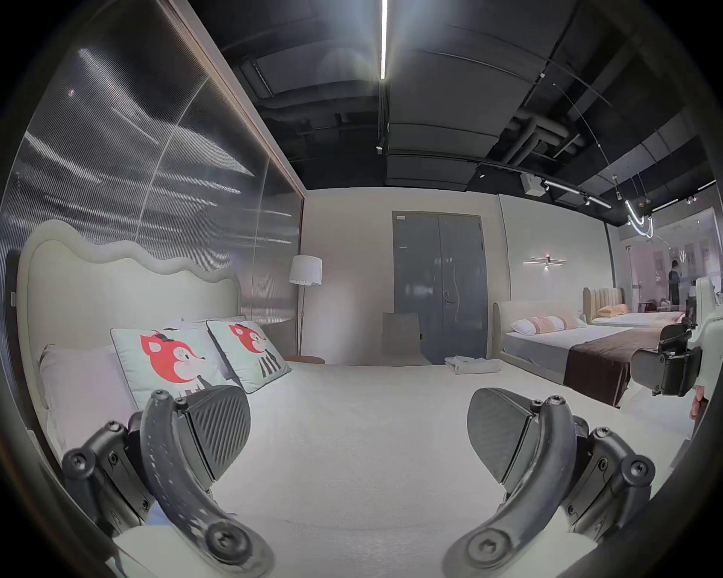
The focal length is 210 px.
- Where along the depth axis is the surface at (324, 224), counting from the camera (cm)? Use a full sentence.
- The estimated depth of the surface at (324, 224) from the camera is 313cm.
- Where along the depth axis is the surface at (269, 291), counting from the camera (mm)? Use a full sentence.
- From where the picture was taken, the surface at (269, 291) is about 2170mm away.
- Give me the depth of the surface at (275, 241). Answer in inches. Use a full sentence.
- The surface at (275, 241) is at a depth of 91in.
